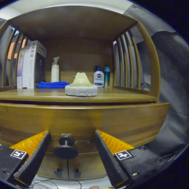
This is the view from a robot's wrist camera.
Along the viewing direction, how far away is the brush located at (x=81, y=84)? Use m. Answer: 0.184
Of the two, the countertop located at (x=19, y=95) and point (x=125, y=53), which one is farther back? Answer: point (x=125, y=53)
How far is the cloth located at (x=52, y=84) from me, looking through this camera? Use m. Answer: 0.349
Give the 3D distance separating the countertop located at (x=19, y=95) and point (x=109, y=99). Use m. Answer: 0.203
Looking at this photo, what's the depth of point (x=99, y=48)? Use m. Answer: 0.506
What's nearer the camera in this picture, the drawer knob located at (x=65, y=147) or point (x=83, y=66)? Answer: drawer knob located at (x=65, y=147)
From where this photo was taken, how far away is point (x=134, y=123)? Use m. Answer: 0.169
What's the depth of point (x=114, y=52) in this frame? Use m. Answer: 0.495
